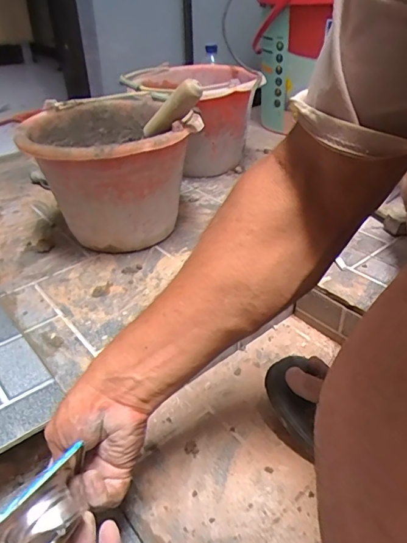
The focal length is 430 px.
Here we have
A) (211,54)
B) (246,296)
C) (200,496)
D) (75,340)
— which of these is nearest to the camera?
(246,296)

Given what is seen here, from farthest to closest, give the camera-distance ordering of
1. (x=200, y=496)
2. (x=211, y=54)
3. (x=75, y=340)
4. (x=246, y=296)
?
(x=211, y=54) → (x=75, y=340) → (x=200, y=496) → (x=246, y=296)

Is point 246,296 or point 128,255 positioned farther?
point 128,255

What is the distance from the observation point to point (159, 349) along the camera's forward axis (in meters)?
0.377

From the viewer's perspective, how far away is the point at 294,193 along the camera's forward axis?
1.141 ft

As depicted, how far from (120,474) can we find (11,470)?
165 mm

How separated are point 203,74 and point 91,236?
1.927 feet

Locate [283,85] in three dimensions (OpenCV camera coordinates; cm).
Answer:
(22.0, -51.3, 119.0)

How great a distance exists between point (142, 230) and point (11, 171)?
523 millimetres

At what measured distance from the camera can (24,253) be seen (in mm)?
735

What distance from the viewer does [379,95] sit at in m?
0.279

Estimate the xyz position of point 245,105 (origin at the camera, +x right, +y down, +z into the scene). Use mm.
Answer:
(89, -354, 920)

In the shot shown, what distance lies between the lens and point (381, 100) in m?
0.281

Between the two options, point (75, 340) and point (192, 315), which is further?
point (75, 340)

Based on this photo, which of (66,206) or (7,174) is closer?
(66,206)

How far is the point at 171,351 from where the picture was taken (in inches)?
14.80

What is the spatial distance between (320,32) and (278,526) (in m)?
1.110

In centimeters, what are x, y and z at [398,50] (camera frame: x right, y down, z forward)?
(12.1, -13.7, 26.7)

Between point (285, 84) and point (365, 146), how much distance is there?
39.37 inches

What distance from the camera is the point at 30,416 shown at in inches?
18.22

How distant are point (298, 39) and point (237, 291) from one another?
3.204 ft

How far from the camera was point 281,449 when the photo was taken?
0.514 metres

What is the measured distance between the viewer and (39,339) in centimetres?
56.3
